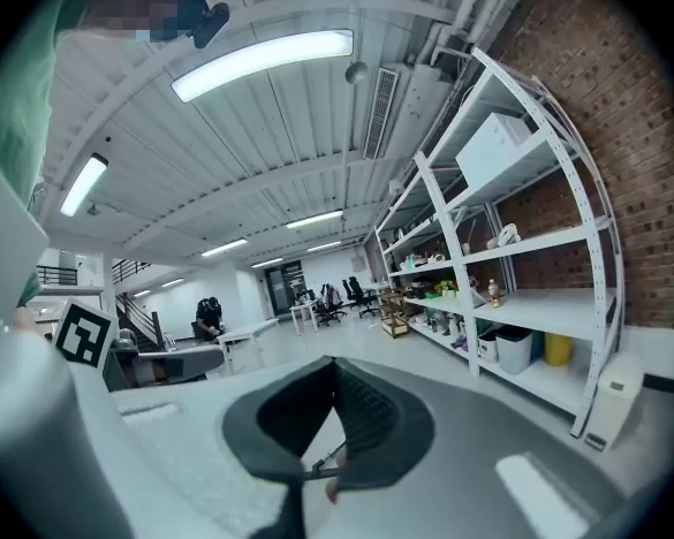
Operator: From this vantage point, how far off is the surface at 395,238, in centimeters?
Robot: roughly 255.0 cm
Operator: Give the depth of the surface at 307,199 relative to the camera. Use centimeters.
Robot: roughly 333.2 cm
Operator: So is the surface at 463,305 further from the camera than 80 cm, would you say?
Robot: yes
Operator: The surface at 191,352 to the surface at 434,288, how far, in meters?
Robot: roughly 2.471 m
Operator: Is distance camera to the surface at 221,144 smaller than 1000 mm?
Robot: no
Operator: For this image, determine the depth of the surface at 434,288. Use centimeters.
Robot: roughly 213.1 cm
